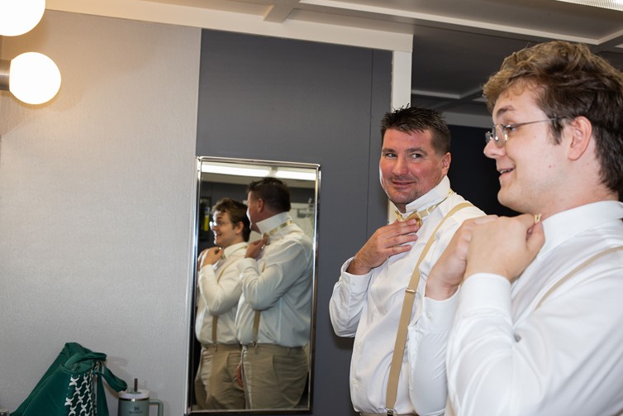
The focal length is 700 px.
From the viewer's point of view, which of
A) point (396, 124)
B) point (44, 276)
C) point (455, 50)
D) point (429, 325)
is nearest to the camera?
point (429, 325)

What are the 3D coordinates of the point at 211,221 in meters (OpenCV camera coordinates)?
(-0.48, 0.06, 3.36)

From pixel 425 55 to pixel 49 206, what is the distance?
2.28 m

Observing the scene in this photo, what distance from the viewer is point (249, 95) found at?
3.49m

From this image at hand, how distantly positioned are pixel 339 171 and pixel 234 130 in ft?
1.87

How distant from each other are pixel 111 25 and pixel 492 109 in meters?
2.34

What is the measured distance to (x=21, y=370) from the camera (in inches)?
122

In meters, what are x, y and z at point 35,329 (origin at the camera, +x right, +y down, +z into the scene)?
(-1.23, 0.54, 3.13)

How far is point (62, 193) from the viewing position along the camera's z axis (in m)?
3.23

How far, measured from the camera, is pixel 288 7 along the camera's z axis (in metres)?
3.31

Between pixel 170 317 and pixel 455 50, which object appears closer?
pixel 170 317

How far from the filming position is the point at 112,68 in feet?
10.9

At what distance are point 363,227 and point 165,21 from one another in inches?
55.3

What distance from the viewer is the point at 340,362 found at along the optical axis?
11.5ft

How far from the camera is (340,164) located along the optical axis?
11.8 ft

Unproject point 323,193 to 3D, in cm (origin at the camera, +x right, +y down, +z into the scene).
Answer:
(6, -8, 355)

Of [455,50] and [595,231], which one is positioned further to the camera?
[455,50]

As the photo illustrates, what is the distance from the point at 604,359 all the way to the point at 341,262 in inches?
98.5

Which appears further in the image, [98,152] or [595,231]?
[98,152]

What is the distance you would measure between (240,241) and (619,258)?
7.80ft

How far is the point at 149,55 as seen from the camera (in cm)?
338

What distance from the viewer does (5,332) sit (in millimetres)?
3100

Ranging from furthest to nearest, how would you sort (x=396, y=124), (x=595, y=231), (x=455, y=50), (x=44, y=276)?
(x=455, y=50)
(x=44, y=276)
(x=396, y=124)
(x=595, y=231)
